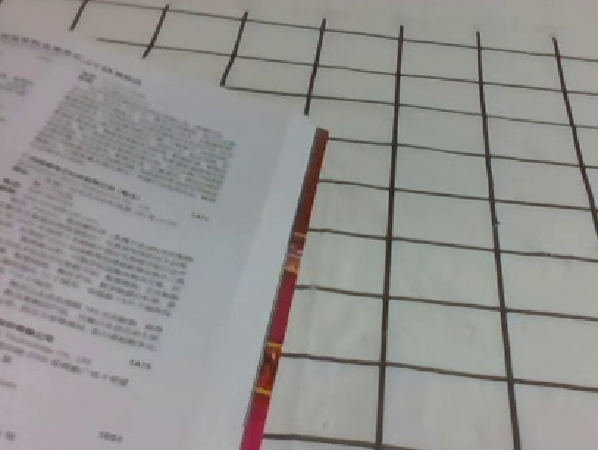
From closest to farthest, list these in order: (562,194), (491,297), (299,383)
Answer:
(299,383) → (491,297) → (562,194)

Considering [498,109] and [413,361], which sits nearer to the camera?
[413,361]

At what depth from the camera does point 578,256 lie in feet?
1.254

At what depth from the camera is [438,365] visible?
325 mm

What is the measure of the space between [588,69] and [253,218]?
0.838 ft

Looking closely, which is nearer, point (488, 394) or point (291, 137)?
point (488, 394)

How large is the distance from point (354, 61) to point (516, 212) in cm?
15.5

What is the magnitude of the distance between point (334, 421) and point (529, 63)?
0.997 ft

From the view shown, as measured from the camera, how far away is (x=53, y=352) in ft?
0.987

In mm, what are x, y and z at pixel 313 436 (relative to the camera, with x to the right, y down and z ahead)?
(5, 70, 290)

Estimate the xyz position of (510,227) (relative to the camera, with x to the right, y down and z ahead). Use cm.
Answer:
(9.5, 0.1, 39.7)

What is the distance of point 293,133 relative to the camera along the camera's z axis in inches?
17.02

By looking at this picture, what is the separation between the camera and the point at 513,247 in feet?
1.260

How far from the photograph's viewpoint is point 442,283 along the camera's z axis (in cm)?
36.2

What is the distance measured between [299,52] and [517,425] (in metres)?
0.283

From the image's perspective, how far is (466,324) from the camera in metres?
0.343

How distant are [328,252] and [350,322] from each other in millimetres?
42

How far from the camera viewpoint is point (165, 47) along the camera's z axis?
51.3cm

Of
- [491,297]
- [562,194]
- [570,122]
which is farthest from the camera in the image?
[570,122]

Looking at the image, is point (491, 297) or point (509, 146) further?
point (509, 146)

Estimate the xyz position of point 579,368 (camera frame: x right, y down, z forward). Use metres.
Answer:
(0.105, 0.054, 0.328)

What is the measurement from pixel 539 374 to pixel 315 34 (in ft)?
0.928

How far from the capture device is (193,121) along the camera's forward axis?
0.425 meters
